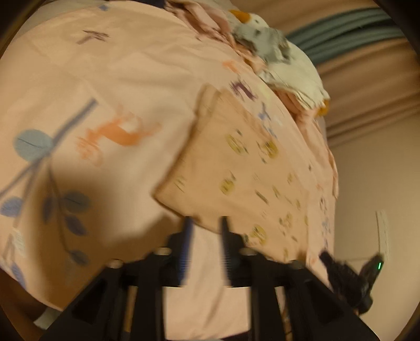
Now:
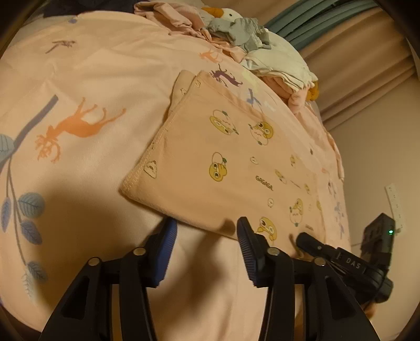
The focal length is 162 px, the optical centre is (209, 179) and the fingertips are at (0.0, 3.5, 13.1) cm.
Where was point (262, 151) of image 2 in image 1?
[264, 169]
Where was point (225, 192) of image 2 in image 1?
[230, 203]
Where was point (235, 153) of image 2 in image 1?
[242, 170]
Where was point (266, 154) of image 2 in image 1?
[268, 172]
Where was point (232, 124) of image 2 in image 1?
[243, 143]
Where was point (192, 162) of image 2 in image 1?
[210, 177]
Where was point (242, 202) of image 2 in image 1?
[241, 211]
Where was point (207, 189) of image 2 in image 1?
[217, 199]
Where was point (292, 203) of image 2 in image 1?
[283, 216]
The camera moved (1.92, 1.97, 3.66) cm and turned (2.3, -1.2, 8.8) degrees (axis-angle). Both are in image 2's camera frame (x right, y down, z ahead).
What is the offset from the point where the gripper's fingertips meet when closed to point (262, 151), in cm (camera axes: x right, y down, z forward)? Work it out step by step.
Match in image 1: (264, 169)
Lens distortion: small
With the camera's turn undone = (264, 169) rotated by (-2.3, 1.2, -8.8) degrees = (266, 167)
Shift in y = 167 - 151 = 16 px
Pixels from centre = 167 - 179 = -12 px
Depth = (focal length * move down - pixels from centre * move ahead) / shift = (162 * 1.97 - (-12) * 3.66) / 16 = (319.14 - (-43.92)) / 16 = 363.06 / 16 = 22.7 cm
Right of the camera: about 7.7 cm
Down from the camera: about -4.2 cm
From the fingertips = (right, down, depth) - fingertips = (7.7, -4.2, 22.7) - (0.0, 3.5, 13.1) = (7.7, -7.7, 9.6) cm
Would the fingertips close on that exact spot? no
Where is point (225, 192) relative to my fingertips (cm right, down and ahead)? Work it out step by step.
Match in image 1: (230, 203)
Lens distortion: small
With the camera's turn undone = (230, 203) rotated by (-2.3, 1.2, -8.8) degrees = (238, 206)
Shift in y = 206 - 192 = 14 px
Pixels from centre = 206 - 179 = 27 px
Depth = (focal length * move down - pixels from centre * move ahead) / shift = (162 * 1.97 - 27 * 3.66) / 14 = (319.14 - 98.82) / 14 = 220.32 / 14 = 15.7 cm
Right of the camera = (x - centre x) * depth / focal length = (225 - 209) * 15.7 / 162 = 1.6 cm
Down from the camera = (y - centre y) * depth / focal length = (192 - 179) * 15.7 / 162 = 1.3 cm
From the fingertips = (right, down, depth) - fingertips = (1.6, 1.3, 15.7) - (0.0, 3.5, 13.1) = (1.6, -2.2, 2.6) cm
Would the fingertips close on that exact spot? no
